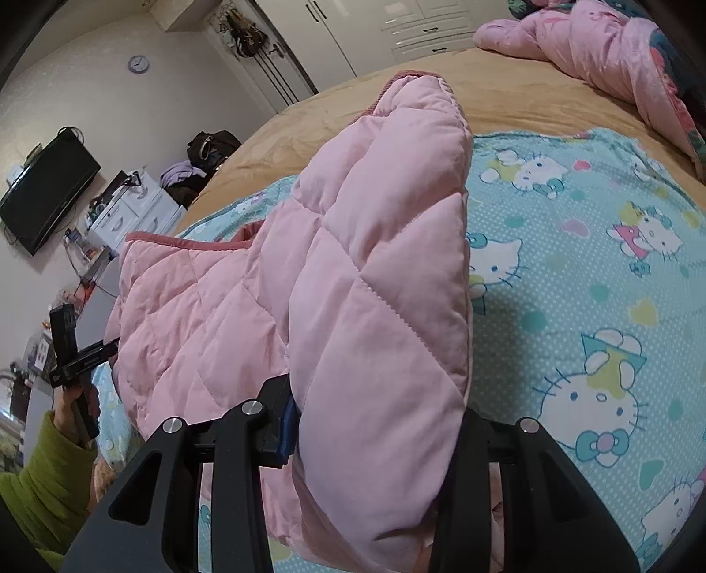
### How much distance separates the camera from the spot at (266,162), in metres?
0.768 m

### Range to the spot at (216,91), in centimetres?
209.4 cm

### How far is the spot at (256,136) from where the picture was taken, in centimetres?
119.8 cm

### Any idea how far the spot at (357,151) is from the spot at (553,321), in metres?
0.198 m

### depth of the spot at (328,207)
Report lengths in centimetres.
13.1 cm

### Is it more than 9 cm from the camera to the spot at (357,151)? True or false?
true

